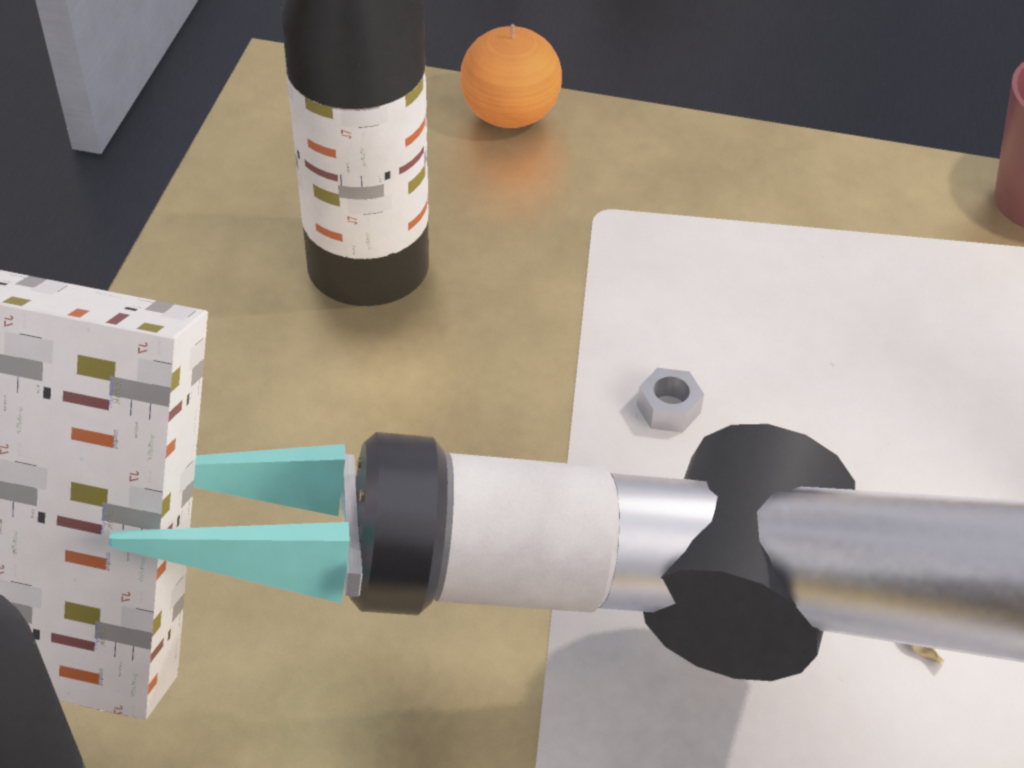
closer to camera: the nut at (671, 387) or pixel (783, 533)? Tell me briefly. The nearer one is pixel (783, 533).
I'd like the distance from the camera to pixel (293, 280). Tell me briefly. Somewhere near 925 mm.
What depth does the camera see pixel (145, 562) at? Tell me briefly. 618 mm from the camera.
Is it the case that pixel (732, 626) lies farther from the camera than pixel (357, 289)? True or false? False.
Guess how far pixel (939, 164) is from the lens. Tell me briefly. Looks like 1015 mm.
